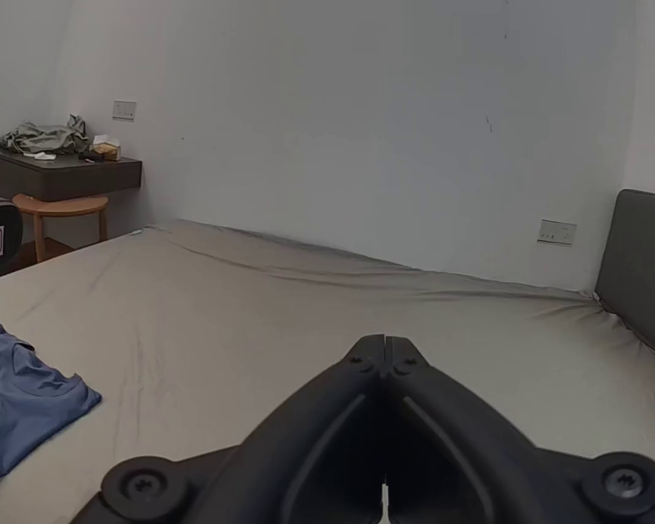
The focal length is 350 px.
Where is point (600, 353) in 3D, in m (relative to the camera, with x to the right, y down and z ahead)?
(0.792, 0.321, 0.820)

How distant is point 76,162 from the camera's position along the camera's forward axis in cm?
128.1

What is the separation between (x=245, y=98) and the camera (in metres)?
1.41

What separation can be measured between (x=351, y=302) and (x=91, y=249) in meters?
0.94

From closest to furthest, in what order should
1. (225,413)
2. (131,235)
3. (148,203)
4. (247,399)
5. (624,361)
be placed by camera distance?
1. (225,413)
2. (247,399)
3. (624,361)
4. (131,235)
5. (148,203)

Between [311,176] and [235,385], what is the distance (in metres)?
0.99

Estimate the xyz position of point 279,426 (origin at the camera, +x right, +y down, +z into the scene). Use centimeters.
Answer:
(-1.1, 3.7, 7.4)

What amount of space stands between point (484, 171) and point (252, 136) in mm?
1006

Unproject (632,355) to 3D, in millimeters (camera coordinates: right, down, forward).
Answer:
(913, 349, 789)

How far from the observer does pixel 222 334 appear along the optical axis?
32.38 inches

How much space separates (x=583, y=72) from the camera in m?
1.04

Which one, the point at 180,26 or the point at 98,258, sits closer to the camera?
the point at 98,258

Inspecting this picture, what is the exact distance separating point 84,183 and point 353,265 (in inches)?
48.31

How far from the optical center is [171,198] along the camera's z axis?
5.398ft

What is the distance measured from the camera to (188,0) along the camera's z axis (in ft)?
4.34

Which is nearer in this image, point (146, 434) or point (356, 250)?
point (146, 434)

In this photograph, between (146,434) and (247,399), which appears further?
(247,399)

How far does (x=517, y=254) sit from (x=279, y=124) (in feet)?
3.83

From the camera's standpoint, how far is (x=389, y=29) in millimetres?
1183

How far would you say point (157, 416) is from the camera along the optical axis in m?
0.54

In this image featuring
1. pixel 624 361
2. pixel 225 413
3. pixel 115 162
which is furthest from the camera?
pixel 115 162

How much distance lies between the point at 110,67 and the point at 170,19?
47.5 cm

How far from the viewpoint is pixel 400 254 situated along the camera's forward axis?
57.47 inches
